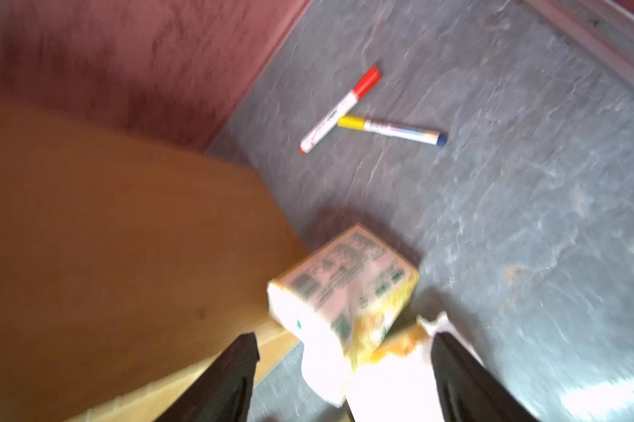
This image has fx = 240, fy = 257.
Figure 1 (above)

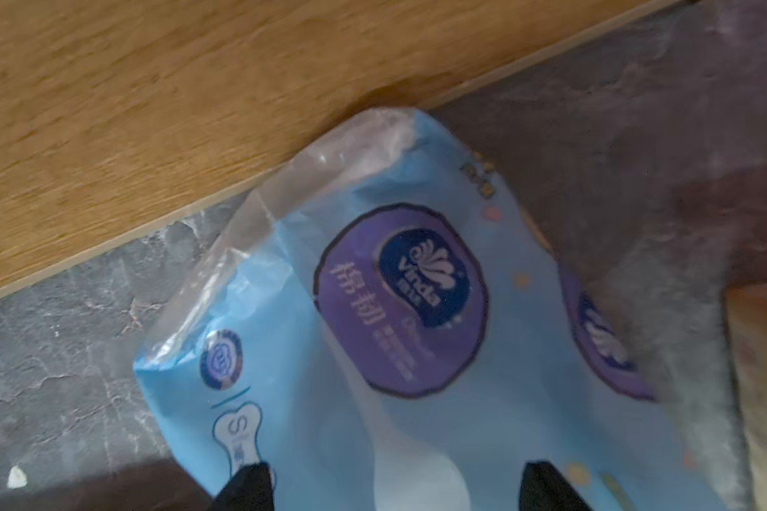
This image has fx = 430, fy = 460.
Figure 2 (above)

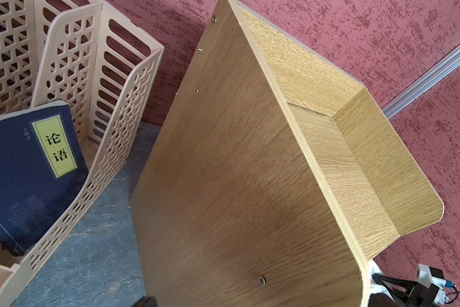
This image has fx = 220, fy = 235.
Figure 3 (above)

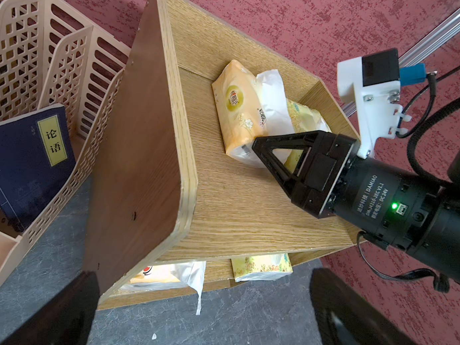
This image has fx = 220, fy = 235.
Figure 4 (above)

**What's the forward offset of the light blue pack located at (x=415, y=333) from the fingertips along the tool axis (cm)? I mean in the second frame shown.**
around 1.9 centimeters

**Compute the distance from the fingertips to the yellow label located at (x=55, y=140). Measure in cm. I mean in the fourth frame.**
around 39.5 centimeters

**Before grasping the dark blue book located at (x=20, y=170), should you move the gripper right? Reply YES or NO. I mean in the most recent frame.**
NO

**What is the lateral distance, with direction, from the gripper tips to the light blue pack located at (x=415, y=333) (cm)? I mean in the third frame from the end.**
right 0.5 centimeters

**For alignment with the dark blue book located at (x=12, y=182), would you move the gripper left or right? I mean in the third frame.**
left

